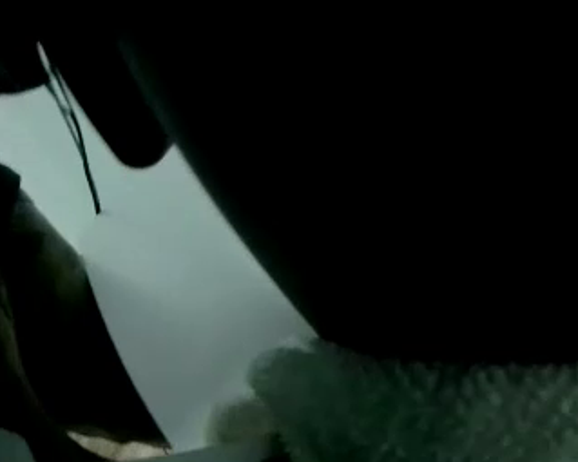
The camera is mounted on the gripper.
- Work out whether the spot at pixel (234, 294) or the spot at pixel (178, 205) is the more distant one.
- The spot at pixel (178, 205)
- For the spot at pixel (149, 408) and the spot at pixel (144, 278), whose distance to the camera is larger?
- The spot at pixel (144, 278)
- Camera distance of the spot at pixel (154, 290)?
- About 191 mm
- How far from the spot at pixel (245, 366) is the spot at pixel (169, 379)?
- About 50 mm
- In this picture, how far from the camera is the spot at pixel (245, 366)?
- About 134 mm
